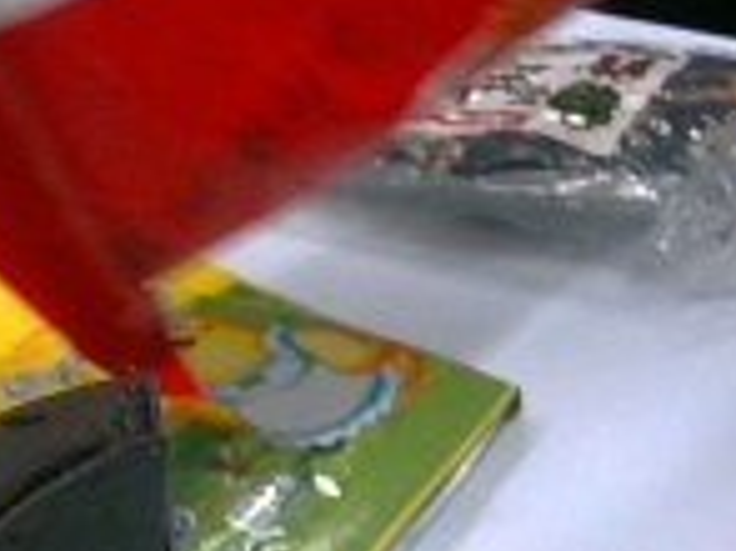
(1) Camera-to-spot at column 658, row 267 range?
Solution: 35.3 cm
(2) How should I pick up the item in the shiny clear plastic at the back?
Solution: Grip it gently but firmly, since the loose, slick plastic could crinkle or slip.
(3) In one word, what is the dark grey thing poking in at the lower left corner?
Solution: Gripper
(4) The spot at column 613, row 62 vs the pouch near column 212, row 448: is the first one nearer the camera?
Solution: nope
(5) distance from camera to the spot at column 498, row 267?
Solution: 36.0 cm
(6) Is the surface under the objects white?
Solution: Yes, the surface they rest on is white.
